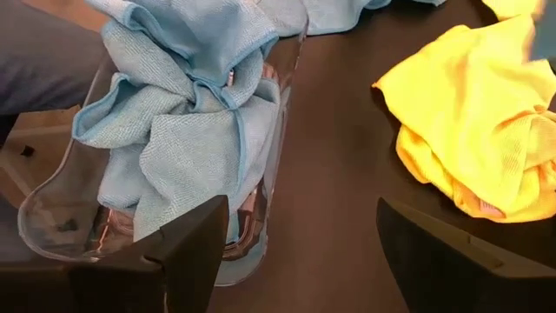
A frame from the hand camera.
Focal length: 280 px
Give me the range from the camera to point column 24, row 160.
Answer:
1038 mm
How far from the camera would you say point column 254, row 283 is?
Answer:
301 mm
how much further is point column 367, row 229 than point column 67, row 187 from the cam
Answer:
110 mm
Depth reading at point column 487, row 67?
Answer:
341 mm
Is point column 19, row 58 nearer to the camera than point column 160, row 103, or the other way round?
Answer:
point column 160, row 103
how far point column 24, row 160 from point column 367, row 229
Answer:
1271 mm
